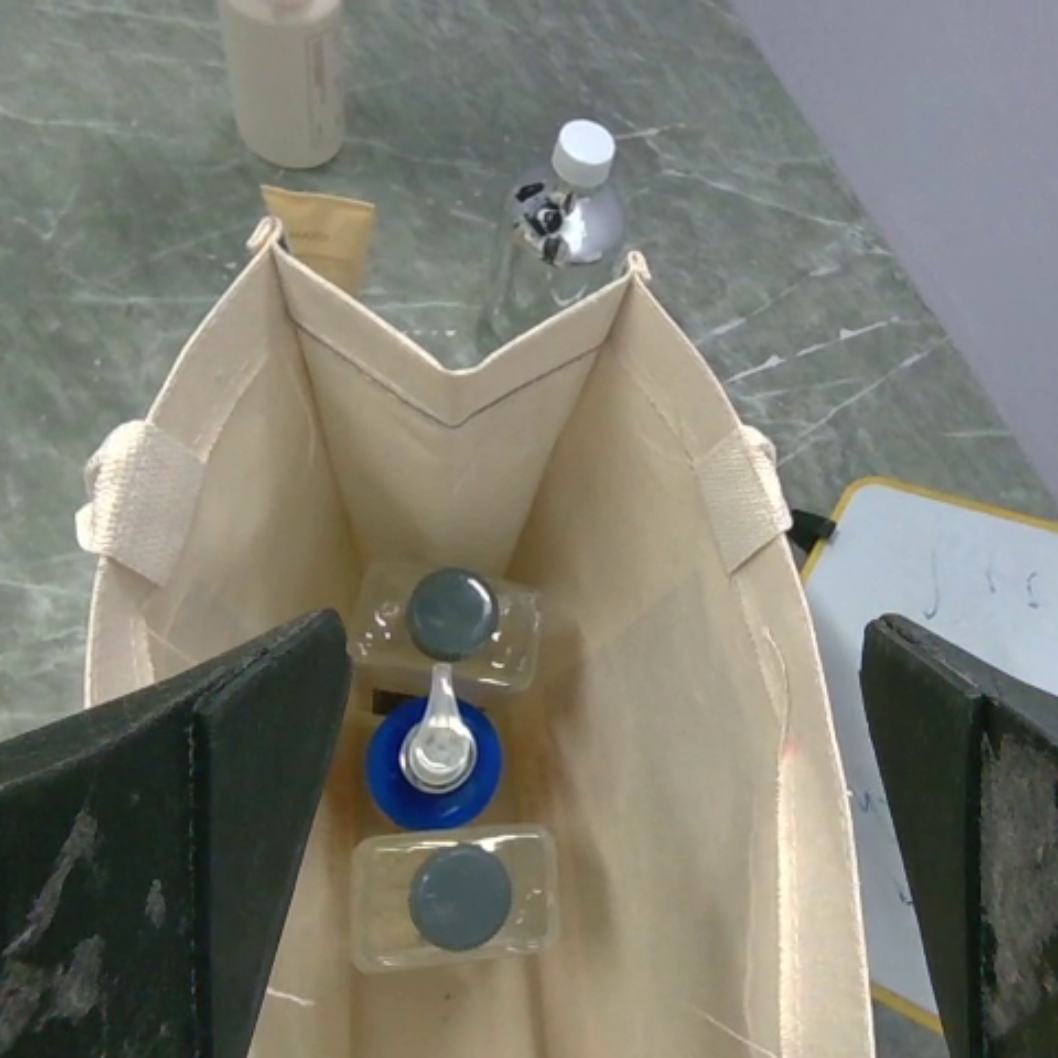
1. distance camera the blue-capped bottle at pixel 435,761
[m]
Around 0.318 metres
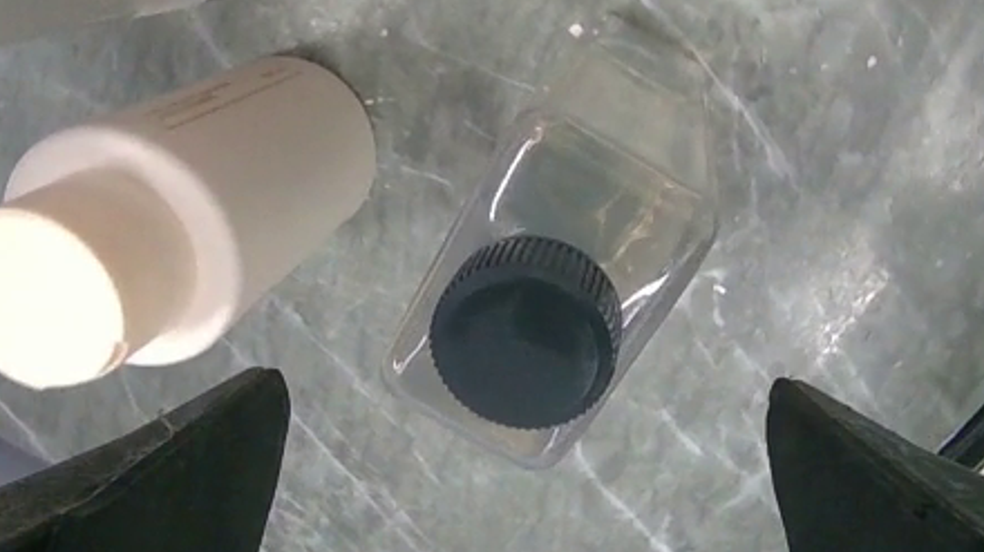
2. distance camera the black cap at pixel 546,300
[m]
Around 0.155 metres
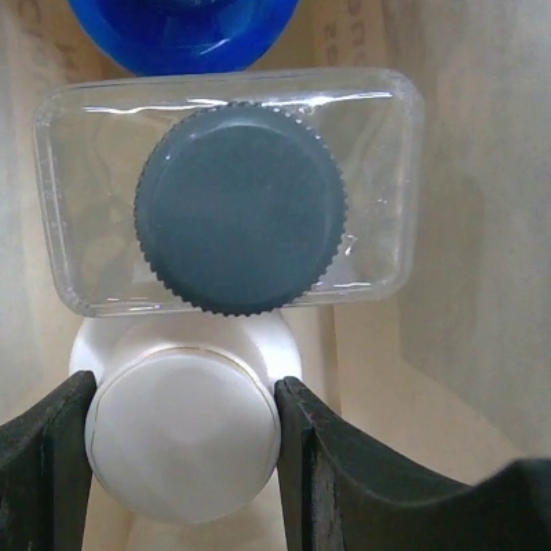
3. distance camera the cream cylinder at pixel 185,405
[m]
Around 0.124 metres
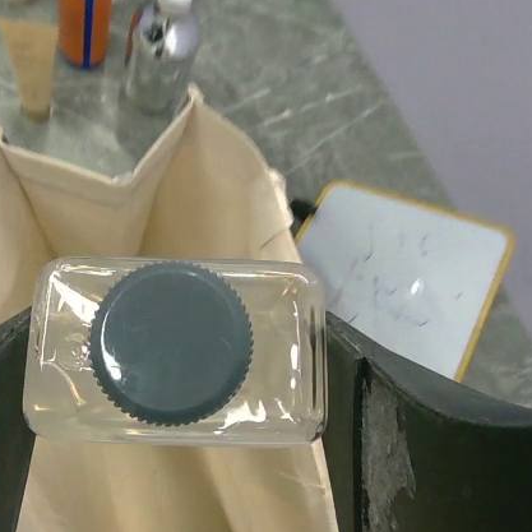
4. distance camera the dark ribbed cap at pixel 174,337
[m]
Around 0.109 metres
